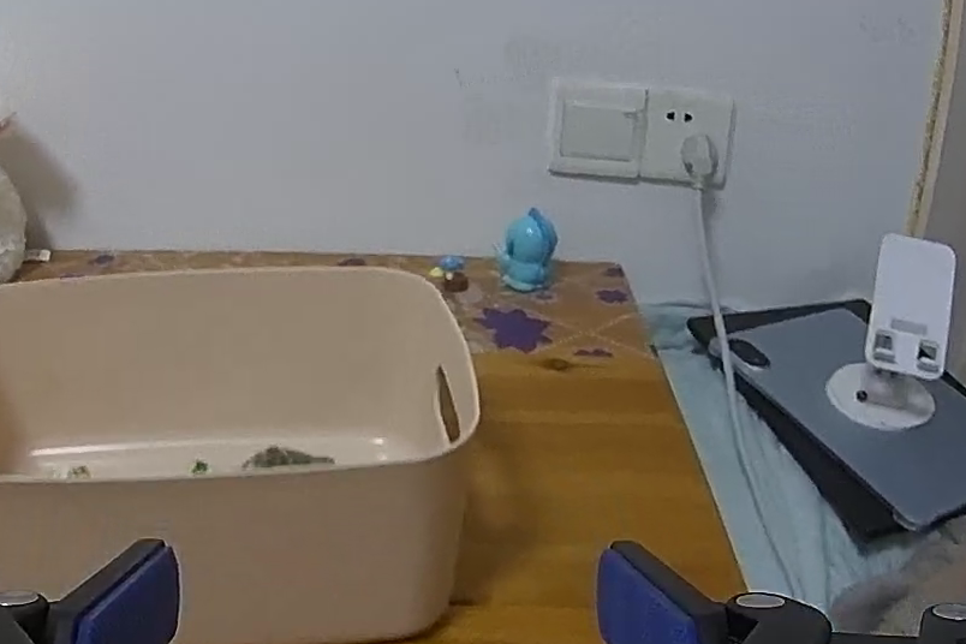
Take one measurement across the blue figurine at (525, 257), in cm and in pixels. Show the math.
Physical size: about 7.4 cm
Edges: (519, 290), (535, 208)
Apparent size = sqrt((535 - 519)^2 + (290 - 208)^2) = 84 px
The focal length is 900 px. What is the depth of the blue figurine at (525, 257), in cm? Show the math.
Depth = focal length * physical size / apparent size = 900 * 7.4 / 84 = 79.3 cm
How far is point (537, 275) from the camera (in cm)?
78.0
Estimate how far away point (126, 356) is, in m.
0.526
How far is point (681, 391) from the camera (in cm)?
73.7
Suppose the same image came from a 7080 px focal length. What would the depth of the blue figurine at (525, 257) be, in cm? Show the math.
Depth = focal length * physical size / apparent size = 7080 * 7.4 / 84 = 623.7 cm
